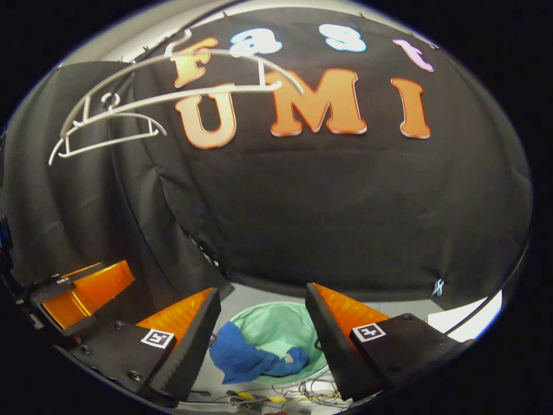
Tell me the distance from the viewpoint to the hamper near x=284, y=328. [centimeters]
~52.4 centimeters.
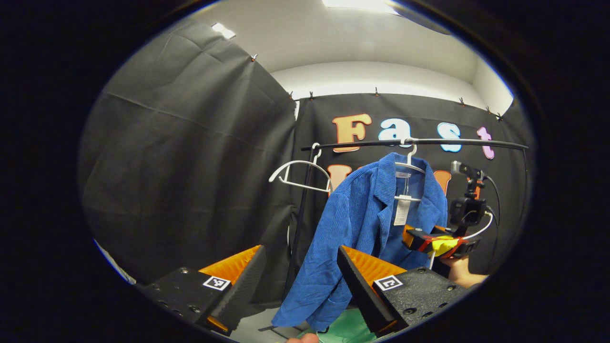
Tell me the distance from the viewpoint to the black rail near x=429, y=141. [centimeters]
~30.4 centimeters.
